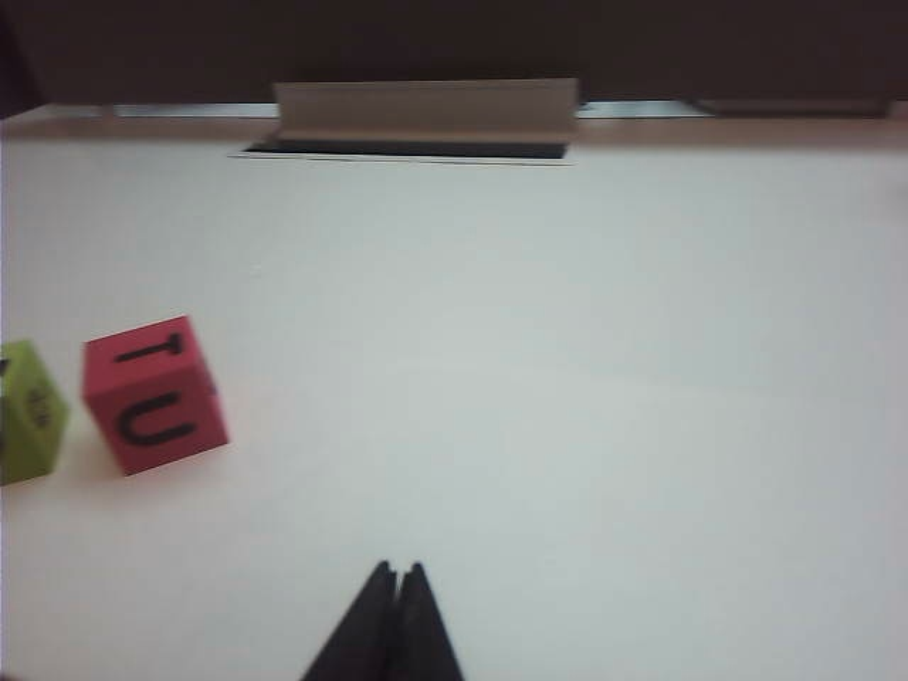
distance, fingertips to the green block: 11.7 inches
